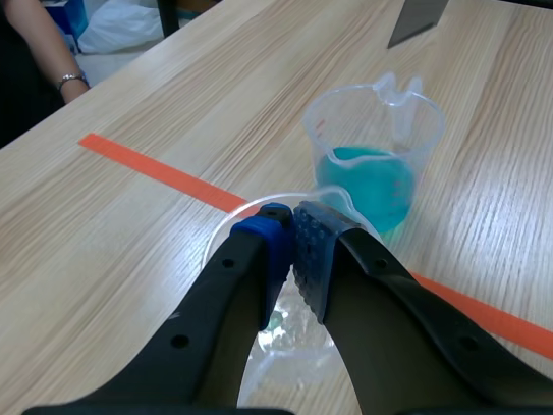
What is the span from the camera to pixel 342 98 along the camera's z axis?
314mm

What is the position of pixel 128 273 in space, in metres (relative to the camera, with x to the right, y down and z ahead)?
(-0.114, 0.051, 0.303)

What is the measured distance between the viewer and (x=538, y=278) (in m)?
0.300

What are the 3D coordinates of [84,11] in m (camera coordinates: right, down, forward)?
(-1.056, -1.074, 2.123)

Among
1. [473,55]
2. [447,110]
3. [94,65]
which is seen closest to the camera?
[447,110]

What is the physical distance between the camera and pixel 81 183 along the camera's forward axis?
36.5cm

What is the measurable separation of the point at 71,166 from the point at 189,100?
0.147m

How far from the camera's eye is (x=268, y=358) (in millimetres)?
261

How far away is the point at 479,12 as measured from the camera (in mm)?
587

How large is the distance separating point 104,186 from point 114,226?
0.053 metres

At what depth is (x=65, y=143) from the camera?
1.319 ft

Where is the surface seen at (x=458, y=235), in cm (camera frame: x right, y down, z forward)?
(14.6, 2.2, 32.5)

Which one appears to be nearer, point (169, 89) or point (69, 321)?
point (69, 321)

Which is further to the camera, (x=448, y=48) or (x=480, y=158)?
(x=448, y=48)

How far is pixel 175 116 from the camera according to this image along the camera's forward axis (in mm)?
429

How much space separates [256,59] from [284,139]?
0.159 m

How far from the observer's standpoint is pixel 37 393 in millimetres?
246

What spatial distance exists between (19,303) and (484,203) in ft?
1.244

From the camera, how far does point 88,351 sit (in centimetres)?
26.3

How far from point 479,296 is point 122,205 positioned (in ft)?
0.962

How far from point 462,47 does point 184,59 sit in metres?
0.360

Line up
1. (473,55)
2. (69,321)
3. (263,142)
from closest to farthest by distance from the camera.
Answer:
1. (69,321)
2. (263,142)
3. (473,55)
